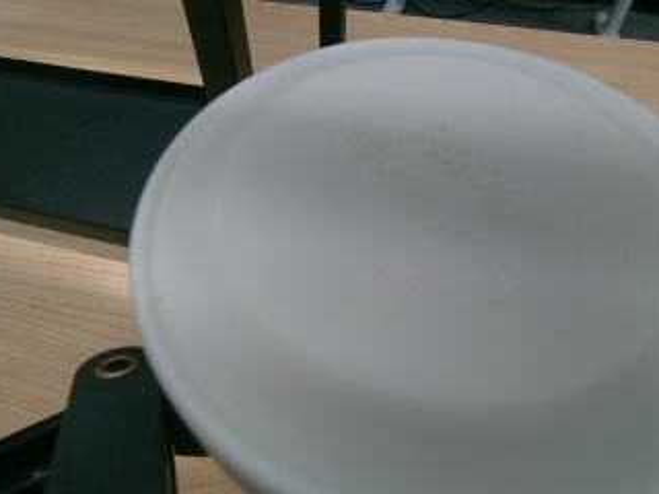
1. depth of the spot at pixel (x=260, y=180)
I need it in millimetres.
83 millimetres
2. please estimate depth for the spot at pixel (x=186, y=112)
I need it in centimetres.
28.2 centimetres
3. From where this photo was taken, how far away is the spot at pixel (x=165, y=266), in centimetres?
7.3 centimetres
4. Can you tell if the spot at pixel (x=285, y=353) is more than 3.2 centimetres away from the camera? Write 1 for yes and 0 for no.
1
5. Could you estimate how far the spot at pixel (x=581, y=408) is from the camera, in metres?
0.059 metres
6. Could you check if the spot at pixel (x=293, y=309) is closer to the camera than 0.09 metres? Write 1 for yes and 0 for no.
1
